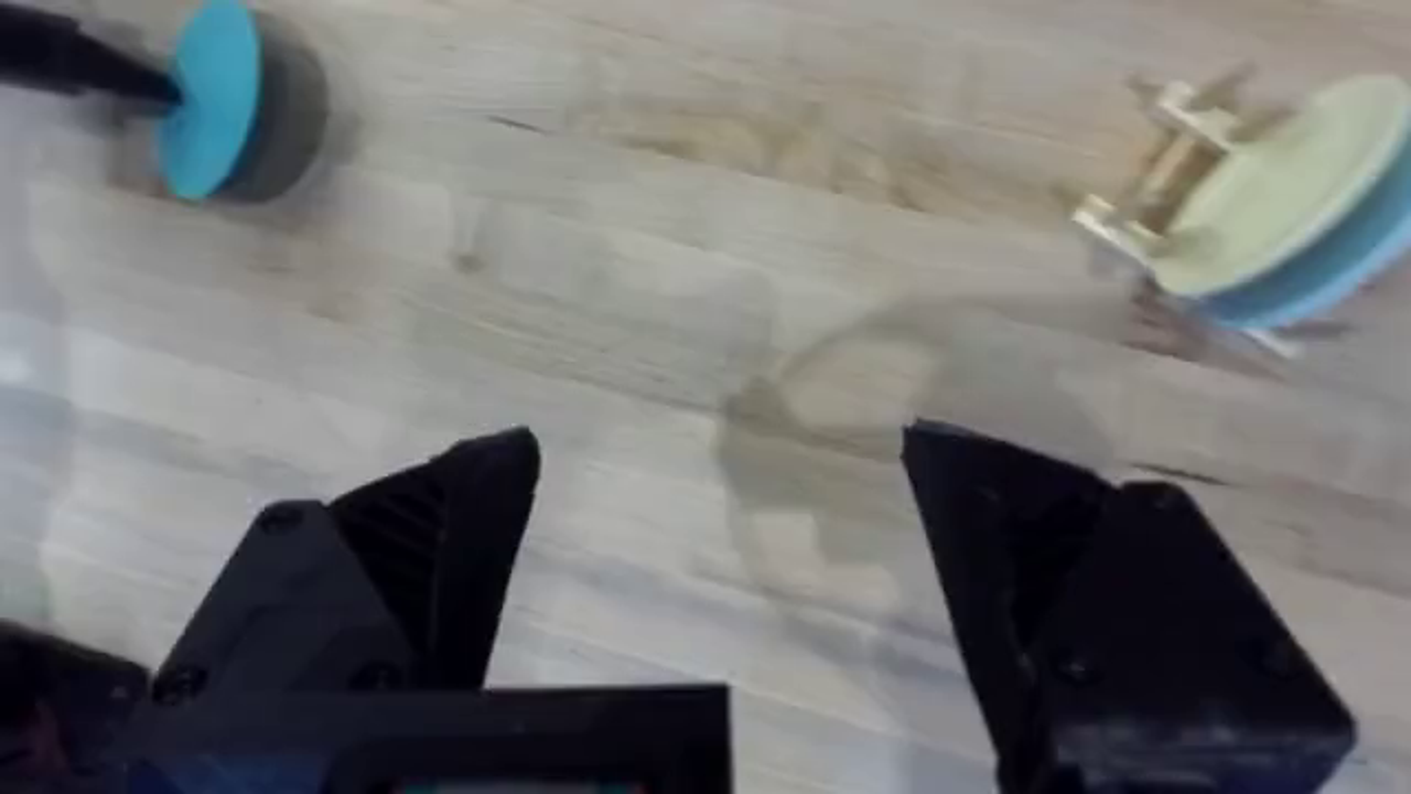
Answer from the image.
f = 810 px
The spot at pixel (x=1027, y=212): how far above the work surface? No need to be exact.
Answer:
0.00 metres.
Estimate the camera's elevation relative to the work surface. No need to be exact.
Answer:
0.45 metres.
